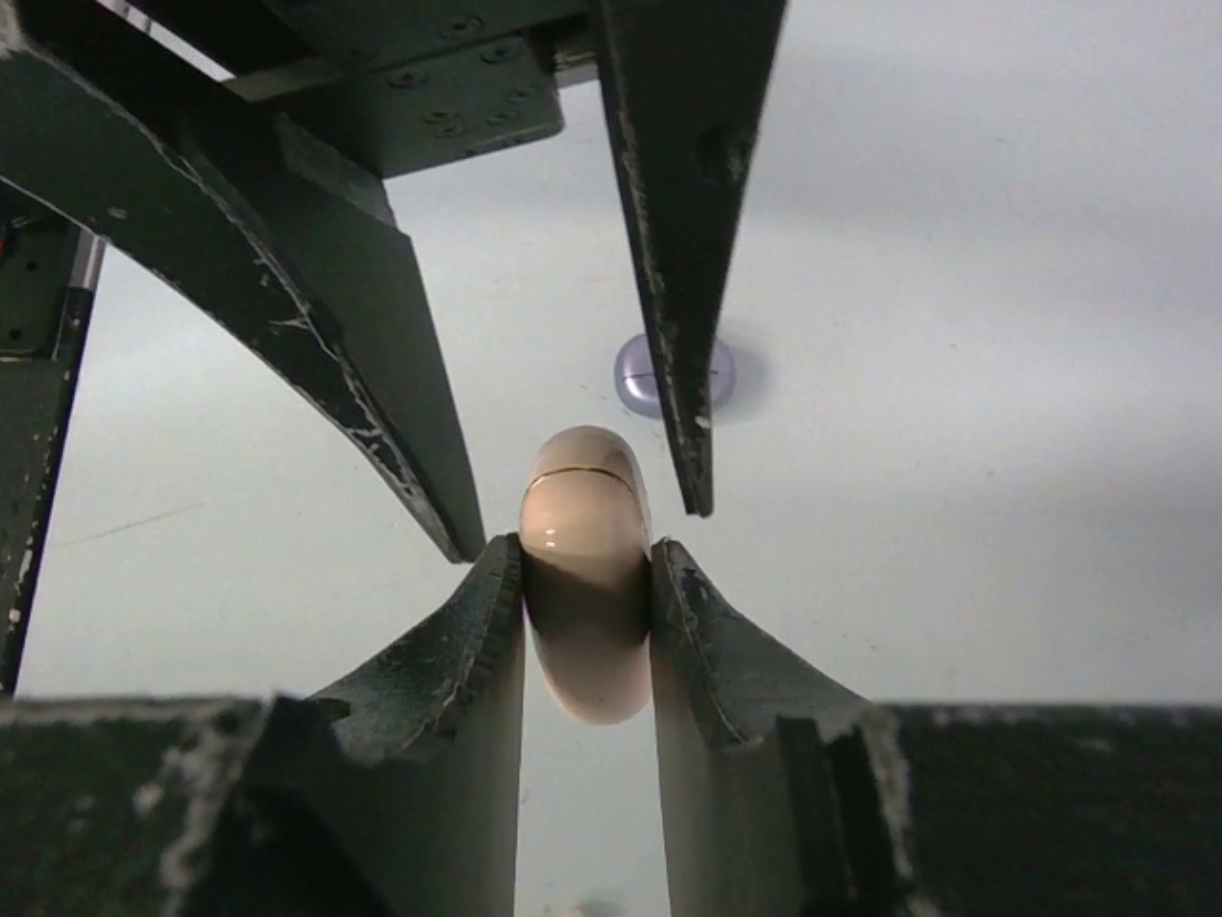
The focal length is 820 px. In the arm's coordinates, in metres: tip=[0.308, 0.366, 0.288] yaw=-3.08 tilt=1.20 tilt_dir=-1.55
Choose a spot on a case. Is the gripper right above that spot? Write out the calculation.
Case: at (589, 575)
Spot straight below the gripper: (592, 556)
Offset right in the picture ≈ -0.001 m
Offset up in the picture ≈ -0.006 m
Picture right, in the arm's axes = (cos(yaw), sin(yaw)) = (cos(-3.08), sin(-3.08)) = (-0.998, -0.062)
Picture up, in the arm's axes = (-sin(yaw), cos(yaw)) = (0.062, -0.998)
Move = offset right × picture right + offset up × picture up = -0.001 × (-0.998, -0.062) + (-0.006) × (0.062, -0.998) = (0.001, 0.006) m
Target = tip + move = (0.308, 0.366) + (0.001, 0.006) = (0.309, 0.372) m
Length of the move = √(0.001² + 0.006²) = 0.006 m
Lined up (within 0.02 m)? 0.006 < 0.02, so yes
